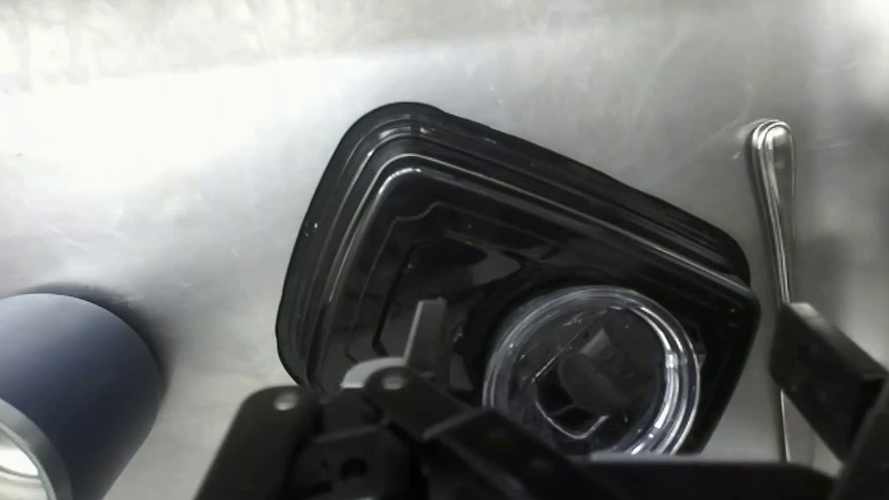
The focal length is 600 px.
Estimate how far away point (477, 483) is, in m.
0.09
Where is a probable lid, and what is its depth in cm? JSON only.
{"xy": [591, 377], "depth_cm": 27.5}
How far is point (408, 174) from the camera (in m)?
0.25
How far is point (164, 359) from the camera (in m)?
0.28
